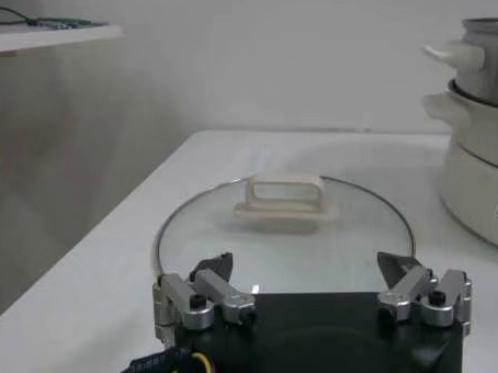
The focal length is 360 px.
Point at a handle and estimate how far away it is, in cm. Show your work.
Position in the image: (461, 55)
Endpoints: (427, 55), (484, 55)
Span in the image = 484 - 427 = 57 px
Physical span ≈ 5.5 cm
Distance = focal length · physical span / span in the image = 360 · 5.5 / 57 = 34.7 cm
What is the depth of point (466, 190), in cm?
39.6
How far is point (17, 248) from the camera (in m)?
0.976
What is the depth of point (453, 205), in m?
0.425
